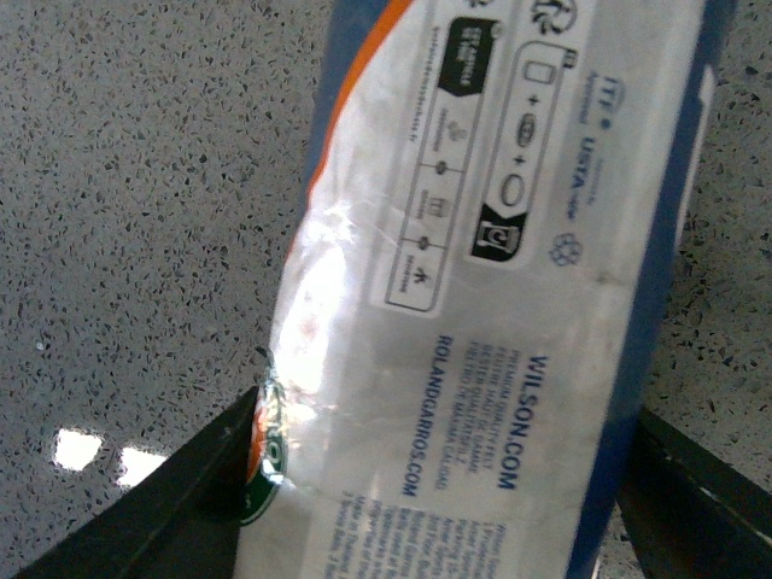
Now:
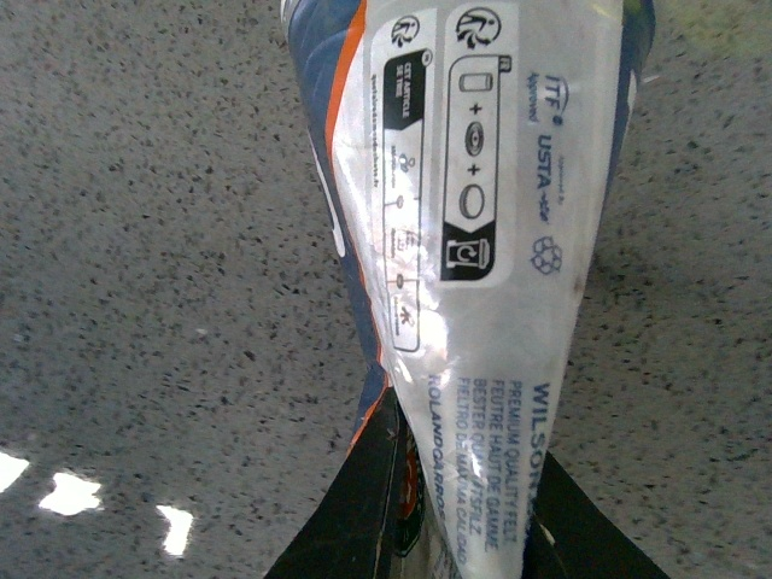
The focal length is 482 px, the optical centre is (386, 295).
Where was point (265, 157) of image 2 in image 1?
[259, 138]
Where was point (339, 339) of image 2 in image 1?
hidden
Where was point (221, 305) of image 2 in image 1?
[228, 301]
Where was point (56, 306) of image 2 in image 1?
[70, 313]
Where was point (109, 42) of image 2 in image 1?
[91, 32]
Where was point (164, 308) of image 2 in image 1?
[172, 307]
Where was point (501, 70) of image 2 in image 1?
moved
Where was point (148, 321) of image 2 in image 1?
[159, 322]
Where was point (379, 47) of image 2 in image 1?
moved
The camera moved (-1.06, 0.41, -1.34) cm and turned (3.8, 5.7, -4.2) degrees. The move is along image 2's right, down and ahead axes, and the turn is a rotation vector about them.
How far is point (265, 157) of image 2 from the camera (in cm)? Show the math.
Match in image 1: (259, 138)
Lens distortion: small
Without the rotation = (259, 138) rotated by (-3.8, -5.7, 4.2) degrees = (220, 158)
Disparity in x = 220 − 265 = -45 px
Pixels from centre = 220 − 386 = -166 px
Depth = (focal length × move right − pixels from centre × move ahead) / disparity = (482 × (-1.06) − (-166) × (-1.34)) / (-45) = (-510.92 − 222.44) / (-45) = -733.36 / (-45) = 16.3 cm
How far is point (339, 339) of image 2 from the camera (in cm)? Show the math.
Match in image 1: hidden, so can't triangulate
Depth by eye ≈ 15.6 cm
